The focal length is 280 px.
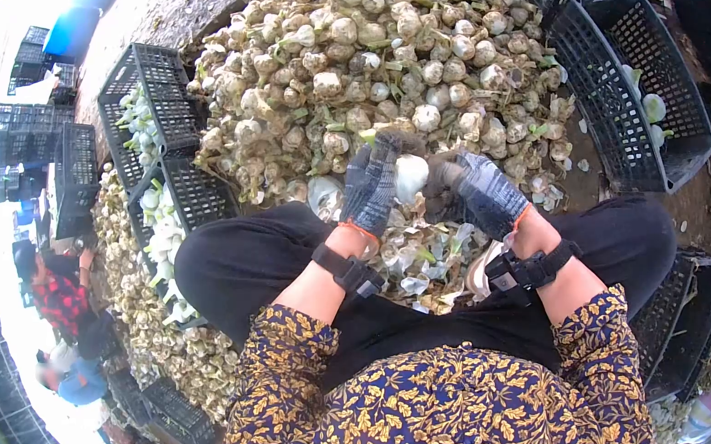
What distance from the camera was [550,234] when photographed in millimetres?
239

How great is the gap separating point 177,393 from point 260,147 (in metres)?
1.415

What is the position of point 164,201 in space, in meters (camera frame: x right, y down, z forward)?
(-0.517, -0.051, 0.634)

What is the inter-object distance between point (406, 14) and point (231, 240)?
48.4cm

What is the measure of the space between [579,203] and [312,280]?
2.167 ft

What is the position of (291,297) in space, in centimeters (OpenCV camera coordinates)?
(-7.1, 8.3, 29.8)

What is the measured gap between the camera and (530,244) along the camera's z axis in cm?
25.1

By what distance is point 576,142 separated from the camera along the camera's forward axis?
52.1 cm

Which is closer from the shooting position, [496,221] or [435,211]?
[496,221]

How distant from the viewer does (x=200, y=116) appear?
788 millimetres

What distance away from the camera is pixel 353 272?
0.318 meters

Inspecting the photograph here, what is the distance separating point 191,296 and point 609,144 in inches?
34.48

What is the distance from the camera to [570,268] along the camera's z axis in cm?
22.5

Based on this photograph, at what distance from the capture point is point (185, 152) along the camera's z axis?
68.7 centimetres

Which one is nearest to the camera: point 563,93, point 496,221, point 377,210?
point 496,221

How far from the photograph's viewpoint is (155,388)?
1.162m

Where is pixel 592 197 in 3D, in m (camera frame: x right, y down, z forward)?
(0.611, -0.060, 0.535)

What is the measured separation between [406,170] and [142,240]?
0.871 meters

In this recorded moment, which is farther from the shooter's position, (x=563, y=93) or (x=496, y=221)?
(x=563, y=93)

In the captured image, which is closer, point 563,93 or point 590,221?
point 590,221

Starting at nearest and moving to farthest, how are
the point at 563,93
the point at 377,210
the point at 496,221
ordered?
the point at 496,221, the point at 377,210, the point at 563,93

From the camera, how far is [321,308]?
12.19 inches

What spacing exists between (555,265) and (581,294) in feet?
0.148
